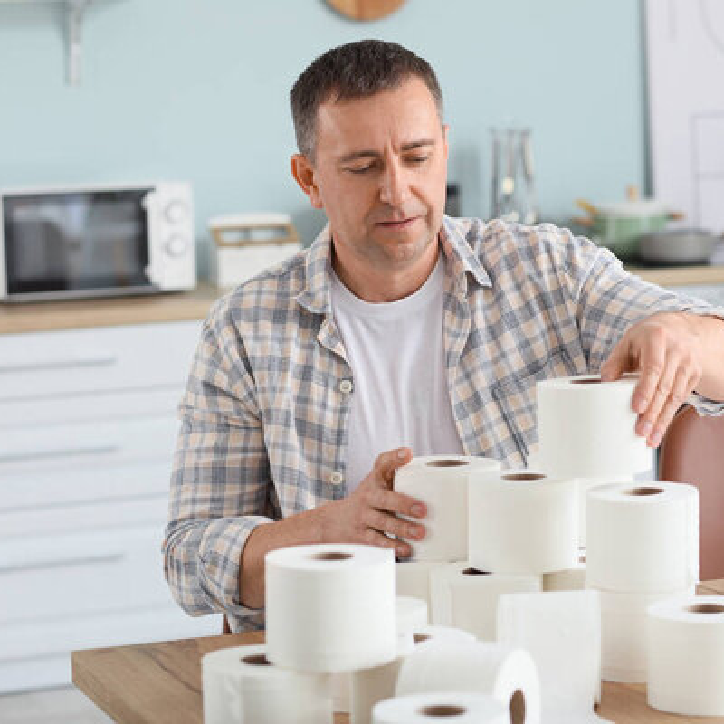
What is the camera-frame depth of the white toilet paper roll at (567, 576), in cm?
266.9
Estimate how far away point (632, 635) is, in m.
2.595
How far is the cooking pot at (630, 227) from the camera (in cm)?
551.2
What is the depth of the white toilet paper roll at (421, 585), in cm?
269.3
